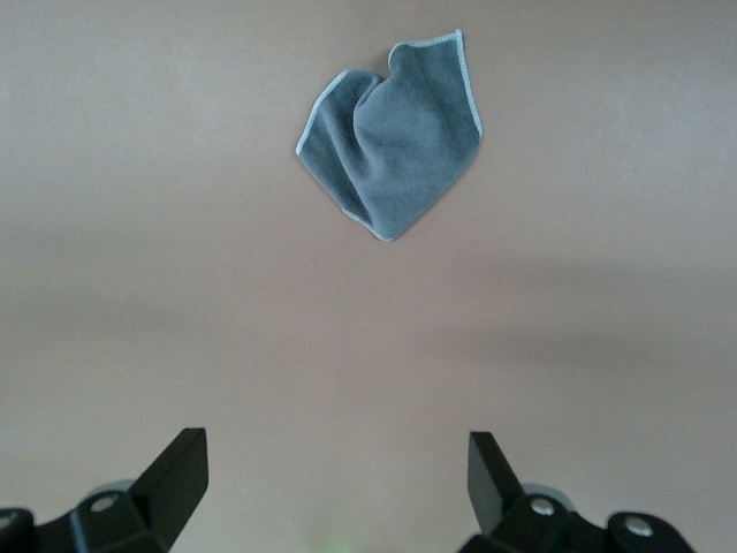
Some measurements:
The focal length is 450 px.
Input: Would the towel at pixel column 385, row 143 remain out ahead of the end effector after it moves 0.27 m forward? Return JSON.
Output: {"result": true}
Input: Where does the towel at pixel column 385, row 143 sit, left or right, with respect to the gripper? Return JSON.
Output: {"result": "right"}
